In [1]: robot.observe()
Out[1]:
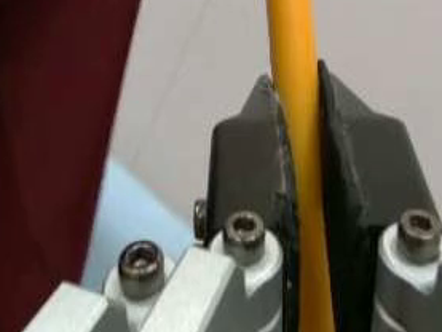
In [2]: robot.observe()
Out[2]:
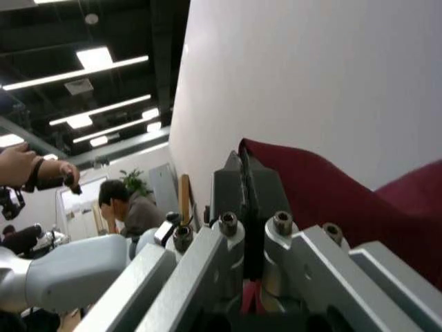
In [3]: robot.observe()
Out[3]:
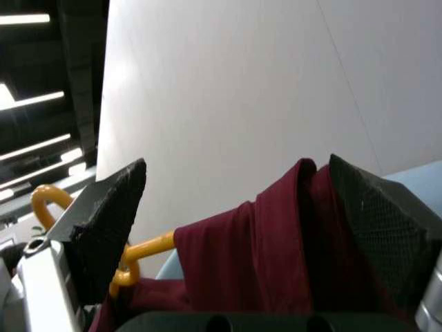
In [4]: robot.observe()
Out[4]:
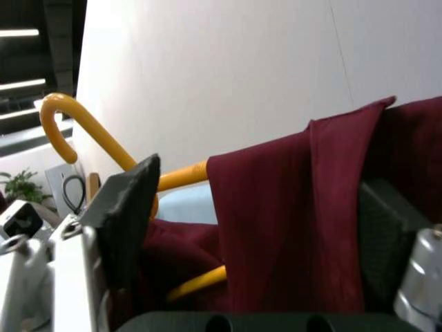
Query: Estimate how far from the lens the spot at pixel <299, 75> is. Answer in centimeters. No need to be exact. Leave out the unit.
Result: 60
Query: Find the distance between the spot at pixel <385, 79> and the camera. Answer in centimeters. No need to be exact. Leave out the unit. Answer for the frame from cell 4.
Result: 46
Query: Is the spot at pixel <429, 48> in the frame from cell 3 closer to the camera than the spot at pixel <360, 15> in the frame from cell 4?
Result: yep
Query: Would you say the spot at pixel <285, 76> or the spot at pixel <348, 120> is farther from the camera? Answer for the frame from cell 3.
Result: spot at pixel <285, 76>
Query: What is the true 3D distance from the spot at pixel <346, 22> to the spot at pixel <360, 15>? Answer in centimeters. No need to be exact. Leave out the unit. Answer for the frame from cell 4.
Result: 3
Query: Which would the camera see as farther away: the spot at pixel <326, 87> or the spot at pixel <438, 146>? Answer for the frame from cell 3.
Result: spot at pixel <326, 87>
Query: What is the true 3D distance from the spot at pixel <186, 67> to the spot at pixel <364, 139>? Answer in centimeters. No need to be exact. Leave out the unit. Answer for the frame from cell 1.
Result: 52
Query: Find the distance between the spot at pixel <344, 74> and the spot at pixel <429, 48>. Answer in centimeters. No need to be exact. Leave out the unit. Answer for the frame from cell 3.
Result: 14
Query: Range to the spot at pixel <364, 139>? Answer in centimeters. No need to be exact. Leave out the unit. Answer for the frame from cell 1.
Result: 11
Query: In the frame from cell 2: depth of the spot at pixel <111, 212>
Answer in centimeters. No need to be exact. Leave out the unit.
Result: 185
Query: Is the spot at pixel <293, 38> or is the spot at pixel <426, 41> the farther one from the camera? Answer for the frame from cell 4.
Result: spot at pixel <293, 38>
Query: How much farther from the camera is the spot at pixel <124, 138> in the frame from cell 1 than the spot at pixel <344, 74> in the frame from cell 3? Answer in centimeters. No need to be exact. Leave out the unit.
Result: 12
